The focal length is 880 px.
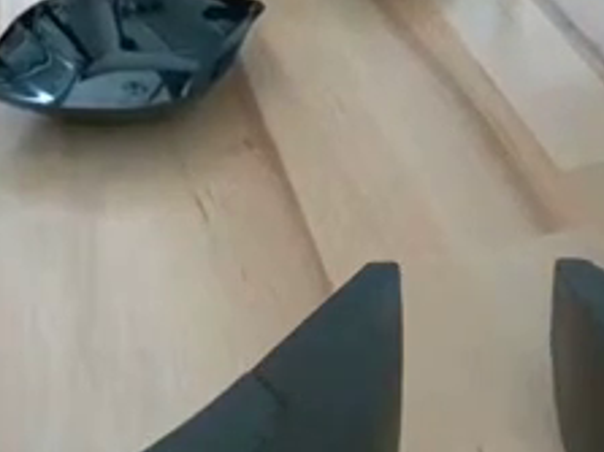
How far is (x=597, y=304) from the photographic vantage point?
8.8cm

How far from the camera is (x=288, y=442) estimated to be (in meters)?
0.064

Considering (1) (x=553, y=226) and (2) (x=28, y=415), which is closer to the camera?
(2) (x=28, y=415)

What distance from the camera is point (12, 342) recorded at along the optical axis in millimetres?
263

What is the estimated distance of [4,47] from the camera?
0.329 meters

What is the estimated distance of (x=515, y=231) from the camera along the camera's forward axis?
11.24 inches

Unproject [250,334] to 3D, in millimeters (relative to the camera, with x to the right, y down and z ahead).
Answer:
(-14, 31, 261)

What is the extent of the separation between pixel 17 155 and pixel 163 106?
2.11 inches

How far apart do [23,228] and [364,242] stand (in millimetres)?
109

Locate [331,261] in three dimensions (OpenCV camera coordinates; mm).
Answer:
(10, 11, 279)

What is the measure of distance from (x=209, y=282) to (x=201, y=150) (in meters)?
0.064

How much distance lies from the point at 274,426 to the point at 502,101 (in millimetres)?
287

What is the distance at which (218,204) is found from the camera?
0.299m

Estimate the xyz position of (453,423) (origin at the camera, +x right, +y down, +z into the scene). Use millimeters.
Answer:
(41, 52, 236)

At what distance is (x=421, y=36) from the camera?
369mm

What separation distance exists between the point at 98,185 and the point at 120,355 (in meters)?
0.073

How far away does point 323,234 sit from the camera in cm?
28.8

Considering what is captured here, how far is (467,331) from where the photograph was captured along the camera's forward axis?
25.8 cm

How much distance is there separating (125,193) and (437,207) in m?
0.105

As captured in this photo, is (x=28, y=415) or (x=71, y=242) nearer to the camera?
(x=28, y=415)
